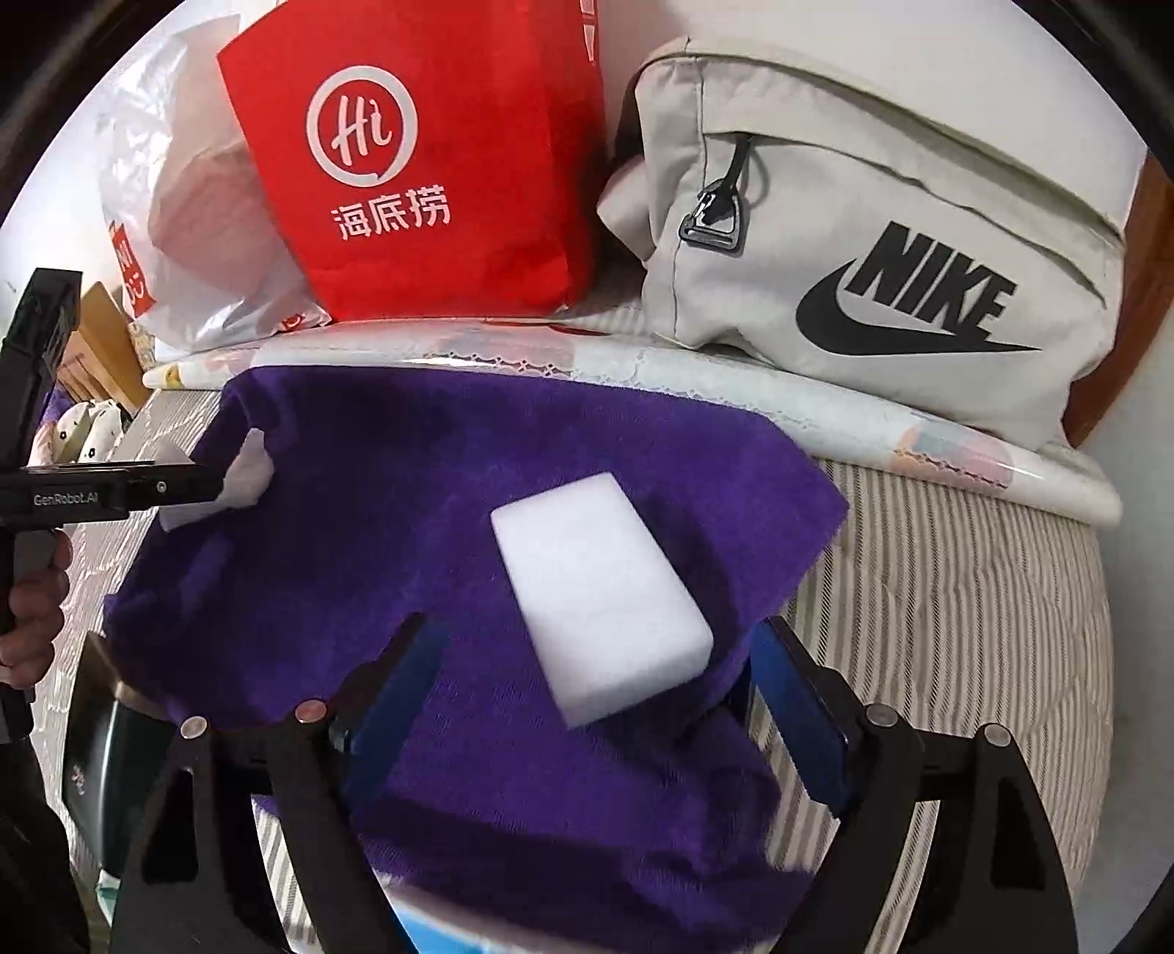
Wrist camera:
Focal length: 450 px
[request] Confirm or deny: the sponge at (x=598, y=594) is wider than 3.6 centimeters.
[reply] yes
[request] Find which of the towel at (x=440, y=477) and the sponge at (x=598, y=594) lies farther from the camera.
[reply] the towel
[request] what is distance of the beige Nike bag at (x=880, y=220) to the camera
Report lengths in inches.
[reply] 6 inches
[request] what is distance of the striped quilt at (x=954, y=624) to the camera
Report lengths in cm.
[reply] 16 centimeters
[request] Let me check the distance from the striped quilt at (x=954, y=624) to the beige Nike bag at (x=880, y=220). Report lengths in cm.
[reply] 19 centimeters
